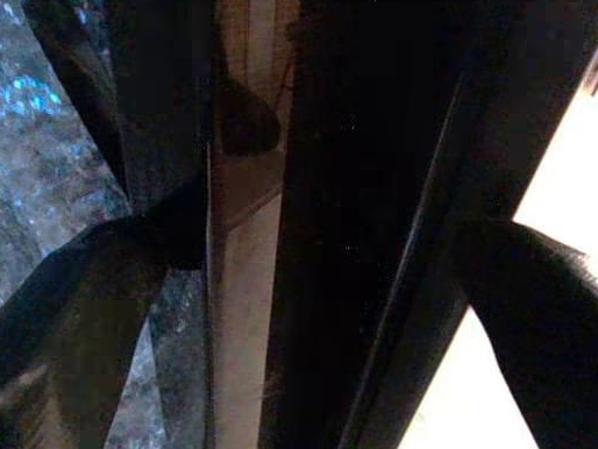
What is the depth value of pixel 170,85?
Depth: 77 mm.
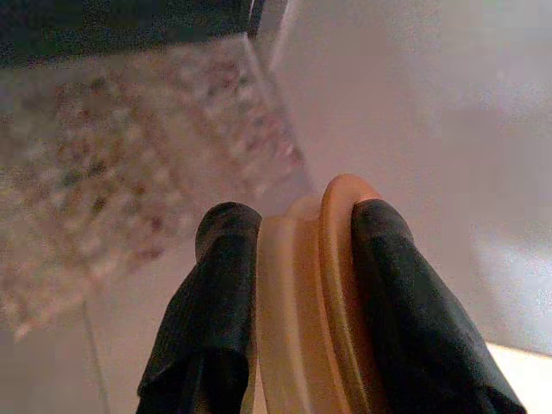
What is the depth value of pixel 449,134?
Depth: 359 mm.
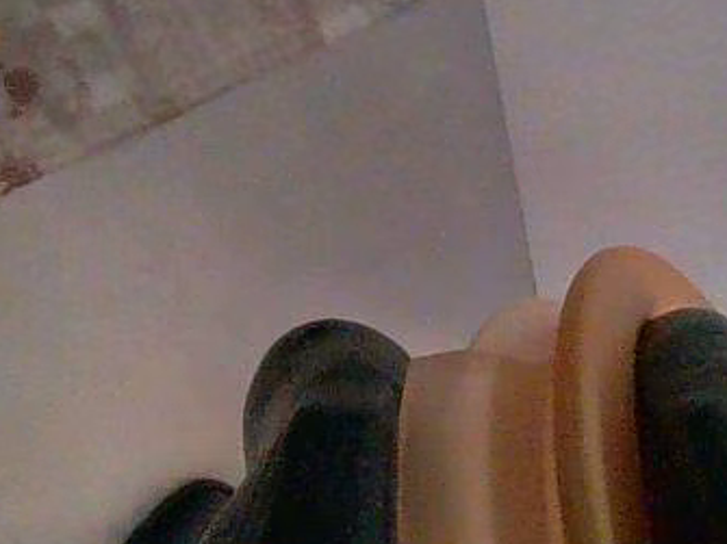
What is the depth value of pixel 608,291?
Depth: 92 mm.
